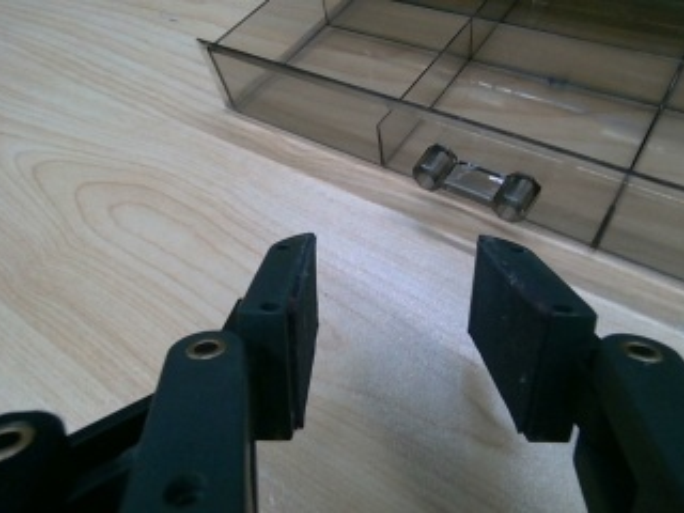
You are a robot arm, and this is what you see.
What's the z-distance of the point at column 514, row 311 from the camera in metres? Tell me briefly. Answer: Estimated at 0.079 m.
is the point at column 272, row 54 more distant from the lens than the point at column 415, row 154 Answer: yes
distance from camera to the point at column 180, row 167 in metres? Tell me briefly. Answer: I'd say 0.178 m.
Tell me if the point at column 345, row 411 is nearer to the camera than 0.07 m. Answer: no
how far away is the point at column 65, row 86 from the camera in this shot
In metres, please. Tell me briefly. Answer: Depth: 0.229 m.
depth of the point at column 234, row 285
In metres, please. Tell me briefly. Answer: Depth: 0.141 m.
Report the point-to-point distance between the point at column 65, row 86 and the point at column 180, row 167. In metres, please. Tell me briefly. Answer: Around 0.102 m, point to point.
